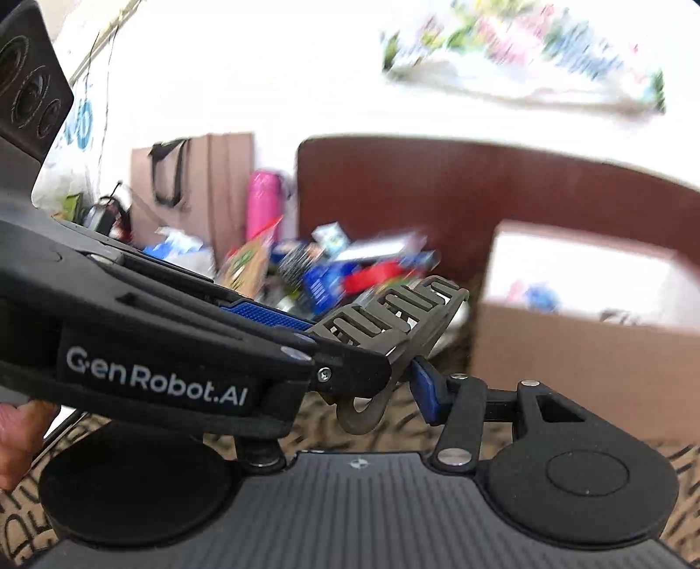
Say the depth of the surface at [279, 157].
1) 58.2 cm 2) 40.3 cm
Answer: 1
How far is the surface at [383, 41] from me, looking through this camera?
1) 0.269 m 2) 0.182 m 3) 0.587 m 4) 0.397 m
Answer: 4
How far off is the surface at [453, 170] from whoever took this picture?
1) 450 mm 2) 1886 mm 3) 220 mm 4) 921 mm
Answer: 1
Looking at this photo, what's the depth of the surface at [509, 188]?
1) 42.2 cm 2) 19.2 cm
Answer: 1
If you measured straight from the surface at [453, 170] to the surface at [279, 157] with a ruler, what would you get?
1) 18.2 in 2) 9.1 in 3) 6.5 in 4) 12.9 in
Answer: 4
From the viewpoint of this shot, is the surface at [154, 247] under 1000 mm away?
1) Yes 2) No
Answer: 1
